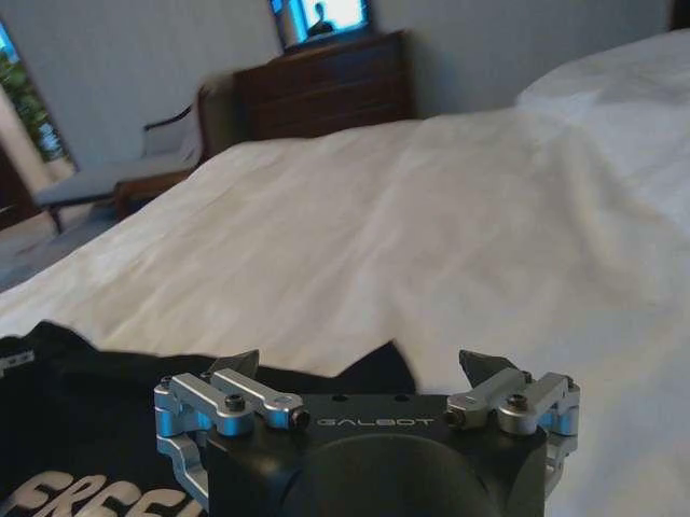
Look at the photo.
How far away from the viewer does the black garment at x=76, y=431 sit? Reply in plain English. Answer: Roughly 0.38 m from the viewpoint.
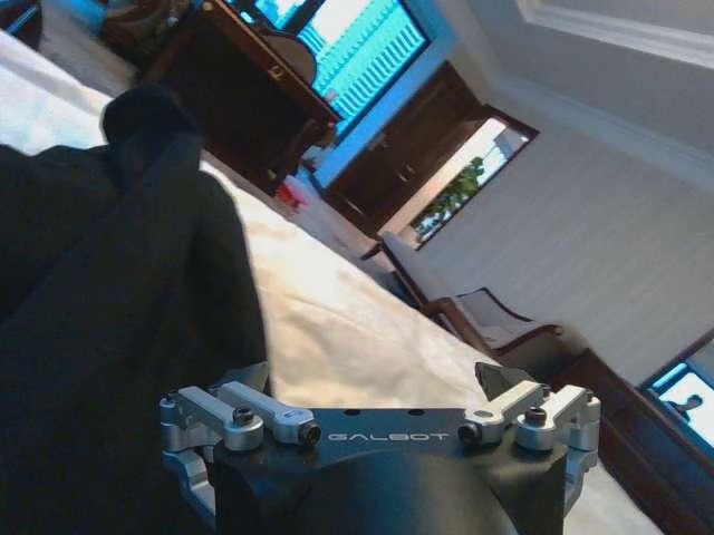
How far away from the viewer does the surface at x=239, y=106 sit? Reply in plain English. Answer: Roughly 3.02 m from the viewpoint.
